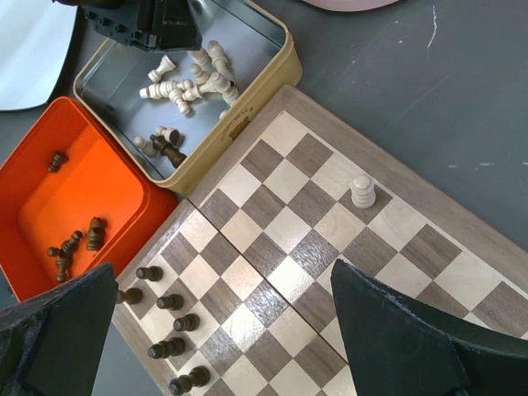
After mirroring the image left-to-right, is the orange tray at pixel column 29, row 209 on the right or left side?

right

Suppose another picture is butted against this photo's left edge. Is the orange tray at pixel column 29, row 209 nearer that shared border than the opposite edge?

yes

